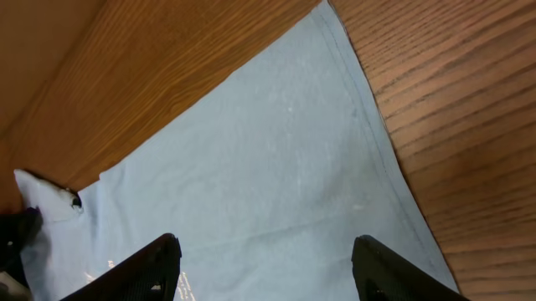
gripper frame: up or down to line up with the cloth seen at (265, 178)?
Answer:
down
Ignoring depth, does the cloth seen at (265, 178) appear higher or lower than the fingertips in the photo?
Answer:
higher
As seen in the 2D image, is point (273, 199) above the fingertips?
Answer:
yes
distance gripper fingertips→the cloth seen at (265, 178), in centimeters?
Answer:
14.8 centimeters
